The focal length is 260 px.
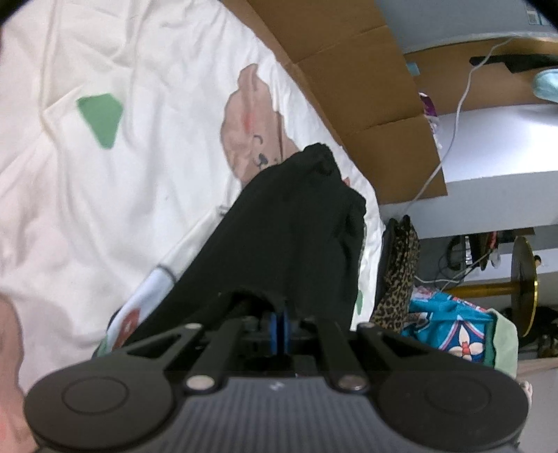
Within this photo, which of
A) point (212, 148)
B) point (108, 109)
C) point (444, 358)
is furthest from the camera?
point (212, 148)

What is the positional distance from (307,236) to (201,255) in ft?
0.485

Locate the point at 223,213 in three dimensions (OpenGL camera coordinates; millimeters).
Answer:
(-51, 28, -237)

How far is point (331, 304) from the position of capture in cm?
34.9

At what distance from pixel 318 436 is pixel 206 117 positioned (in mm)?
271

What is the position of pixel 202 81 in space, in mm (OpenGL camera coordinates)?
(-81, 177, -233)

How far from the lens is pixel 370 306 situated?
530 mm

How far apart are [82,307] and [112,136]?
0.131m

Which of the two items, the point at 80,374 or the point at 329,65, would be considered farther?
the point at 329,65

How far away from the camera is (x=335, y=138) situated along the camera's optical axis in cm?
52.8

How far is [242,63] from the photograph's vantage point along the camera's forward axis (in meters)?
0.279

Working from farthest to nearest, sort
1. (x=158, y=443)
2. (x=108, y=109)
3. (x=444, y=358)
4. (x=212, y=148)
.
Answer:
(x=212, y=148) → (x=108, y=109) → (x=444, y=358) → (x=158, y=443)

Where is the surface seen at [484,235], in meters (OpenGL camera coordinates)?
(0.789, 0.034, -0.752)

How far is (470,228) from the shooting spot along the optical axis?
625mm

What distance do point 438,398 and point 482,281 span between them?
1.443 m

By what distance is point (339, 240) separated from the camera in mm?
370

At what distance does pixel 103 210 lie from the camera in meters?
0.156

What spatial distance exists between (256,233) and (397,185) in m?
0.491

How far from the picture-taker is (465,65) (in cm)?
48.2

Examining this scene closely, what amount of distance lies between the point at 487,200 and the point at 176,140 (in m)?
0.737

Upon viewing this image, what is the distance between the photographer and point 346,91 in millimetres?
459

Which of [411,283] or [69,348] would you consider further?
[411,283]

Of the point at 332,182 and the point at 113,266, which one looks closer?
the point at 113,266
